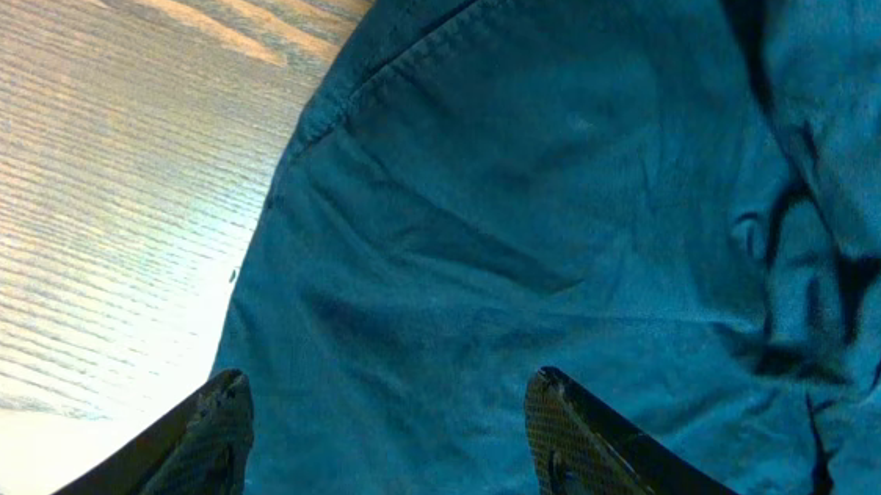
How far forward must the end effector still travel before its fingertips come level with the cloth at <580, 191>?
14.0 cm

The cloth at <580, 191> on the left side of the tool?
no

